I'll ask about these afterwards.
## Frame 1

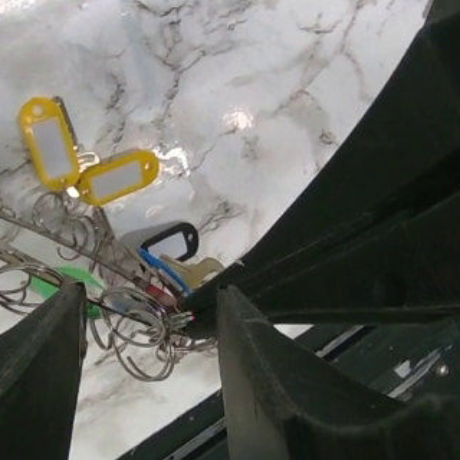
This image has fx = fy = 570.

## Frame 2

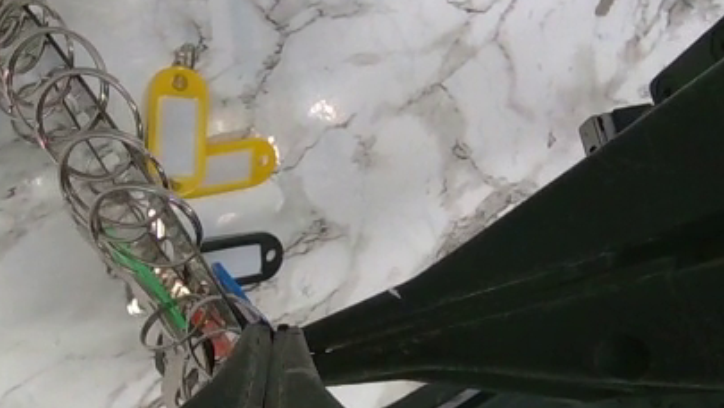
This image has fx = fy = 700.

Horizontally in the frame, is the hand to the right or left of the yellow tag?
right

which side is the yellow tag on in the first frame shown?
left

